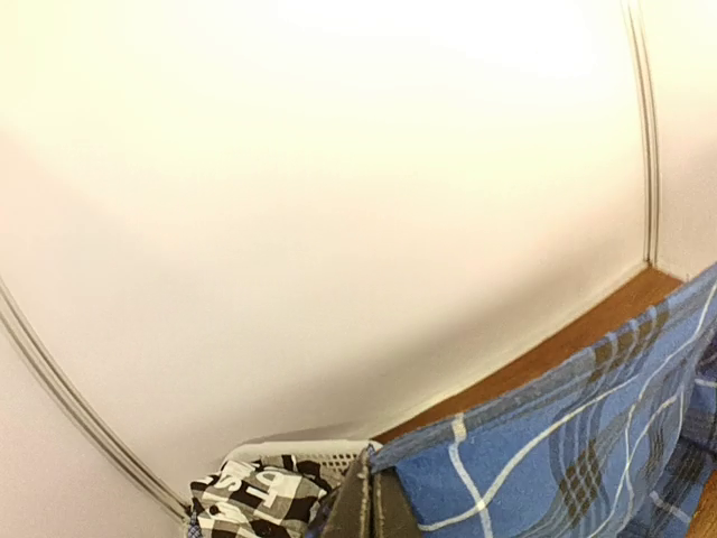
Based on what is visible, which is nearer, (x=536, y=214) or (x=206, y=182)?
(x=206, y=182)

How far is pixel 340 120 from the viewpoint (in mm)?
449

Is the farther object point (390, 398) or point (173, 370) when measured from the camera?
point (390, 398)

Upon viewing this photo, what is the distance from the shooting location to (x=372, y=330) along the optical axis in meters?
0.574

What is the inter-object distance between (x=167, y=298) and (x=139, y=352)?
0.097 metres

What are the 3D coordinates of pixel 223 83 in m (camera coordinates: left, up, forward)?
(0.172, 0.234, 0.385)

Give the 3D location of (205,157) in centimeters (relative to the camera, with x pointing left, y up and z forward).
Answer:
(19.6, 14.8, 41.0)

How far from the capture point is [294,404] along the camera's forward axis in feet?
1.885

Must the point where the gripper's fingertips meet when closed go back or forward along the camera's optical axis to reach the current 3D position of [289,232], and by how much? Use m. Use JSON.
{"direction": "forward", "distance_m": 0.386}

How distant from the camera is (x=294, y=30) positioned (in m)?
0.387

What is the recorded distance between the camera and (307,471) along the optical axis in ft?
1.505

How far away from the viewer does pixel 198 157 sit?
1.336 feet

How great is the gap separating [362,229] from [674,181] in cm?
72.1

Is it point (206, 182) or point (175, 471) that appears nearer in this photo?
point (206, 182)

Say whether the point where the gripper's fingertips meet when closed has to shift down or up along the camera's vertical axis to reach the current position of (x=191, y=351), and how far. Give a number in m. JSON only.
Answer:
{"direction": "down", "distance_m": 0.047}

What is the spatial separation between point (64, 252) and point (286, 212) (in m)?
0.307

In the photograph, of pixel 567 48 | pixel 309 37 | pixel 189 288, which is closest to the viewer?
pixel 309 37

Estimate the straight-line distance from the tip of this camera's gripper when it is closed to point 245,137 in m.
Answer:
0.423

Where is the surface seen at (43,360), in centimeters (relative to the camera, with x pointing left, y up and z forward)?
(46.8, -11.5, 39.5)

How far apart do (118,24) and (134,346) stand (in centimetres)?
42.6

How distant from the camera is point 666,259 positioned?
0.736m

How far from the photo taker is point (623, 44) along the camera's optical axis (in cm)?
54.5

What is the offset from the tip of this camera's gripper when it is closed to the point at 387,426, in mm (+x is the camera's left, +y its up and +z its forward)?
(-33, -203, 534)

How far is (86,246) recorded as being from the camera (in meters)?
0.389

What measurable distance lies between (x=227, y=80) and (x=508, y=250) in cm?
50.1

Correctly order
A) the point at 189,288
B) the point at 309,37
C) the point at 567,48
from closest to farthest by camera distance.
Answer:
the point at 309,37, the point at 189,288, the point at 567,48

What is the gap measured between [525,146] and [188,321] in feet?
1.892
